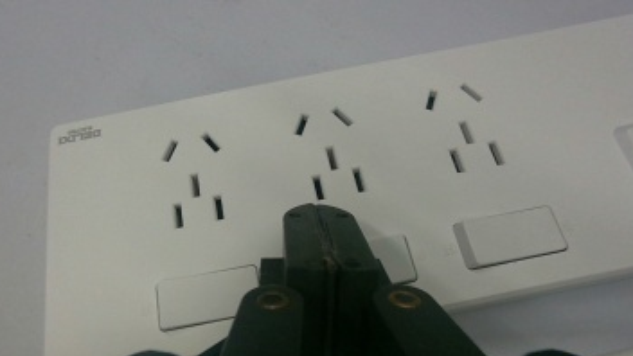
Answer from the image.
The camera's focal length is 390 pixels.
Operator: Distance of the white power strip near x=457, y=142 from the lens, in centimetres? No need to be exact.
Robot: 12 centimetres.
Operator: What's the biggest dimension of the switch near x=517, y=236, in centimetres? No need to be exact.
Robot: 3 centimetres.
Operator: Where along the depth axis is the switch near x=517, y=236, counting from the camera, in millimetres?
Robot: 111 millimetres.
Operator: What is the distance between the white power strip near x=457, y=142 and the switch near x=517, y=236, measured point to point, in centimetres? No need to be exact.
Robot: 3 centimetres.
